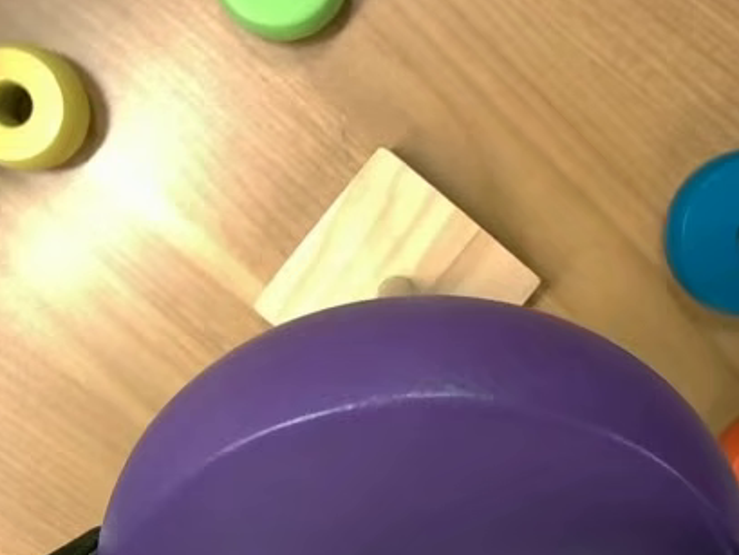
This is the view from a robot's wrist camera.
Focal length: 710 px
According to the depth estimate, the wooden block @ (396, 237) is 28.1 centimeters from the camera.
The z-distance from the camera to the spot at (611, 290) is 29.3 centimeters.
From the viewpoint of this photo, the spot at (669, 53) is 28.0 centimeters away.
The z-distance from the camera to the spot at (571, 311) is 29.6 centimeters.
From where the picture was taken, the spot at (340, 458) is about 6.9 centimeters away.
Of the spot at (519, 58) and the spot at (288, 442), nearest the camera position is the spot at (288, 442).
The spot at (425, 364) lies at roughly 6.9 centimeters from the camera.
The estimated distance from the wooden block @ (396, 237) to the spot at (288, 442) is 21.6 centimeters.
